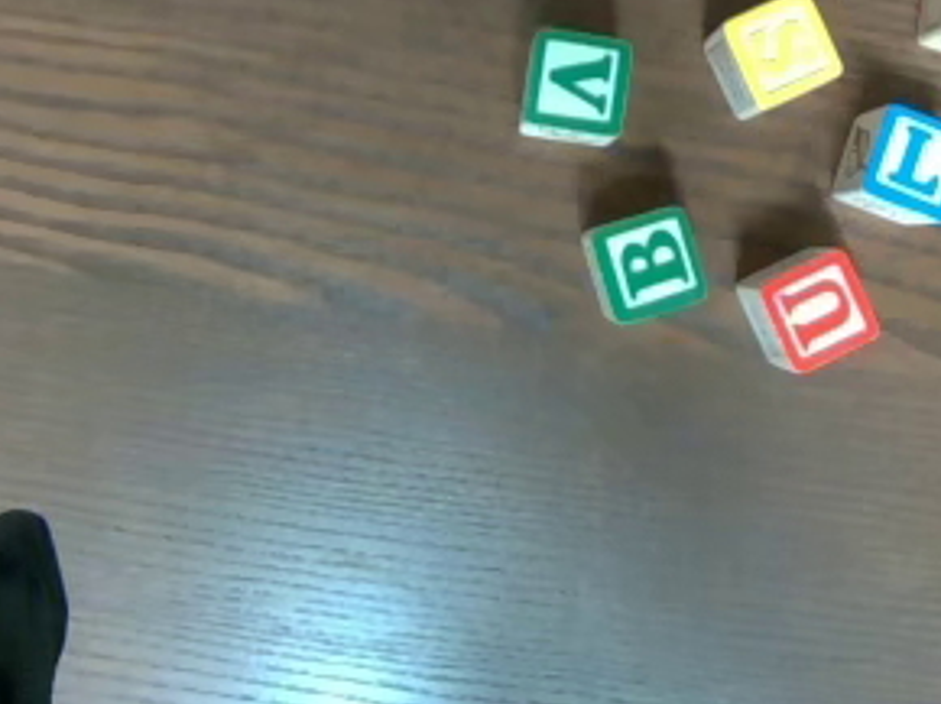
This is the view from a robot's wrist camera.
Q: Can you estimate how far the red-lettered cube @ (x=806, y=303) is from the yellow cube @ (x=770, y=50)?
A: Straight line: 7.9 cm.
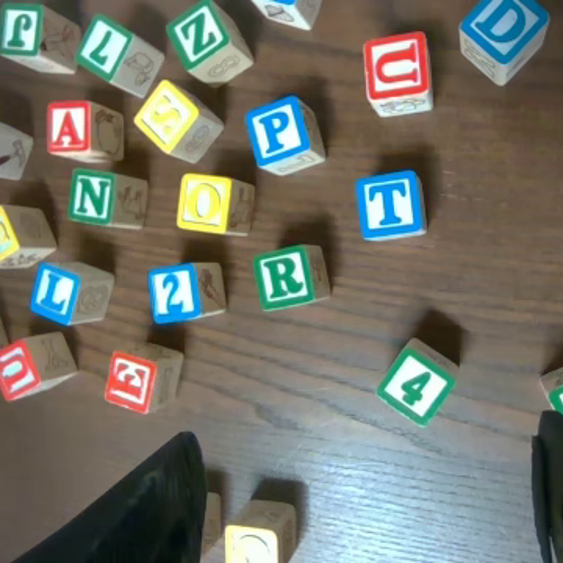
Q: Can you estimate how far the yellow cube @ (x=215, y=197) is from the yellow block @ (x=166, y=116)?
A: Straight line: 5.4 cm.
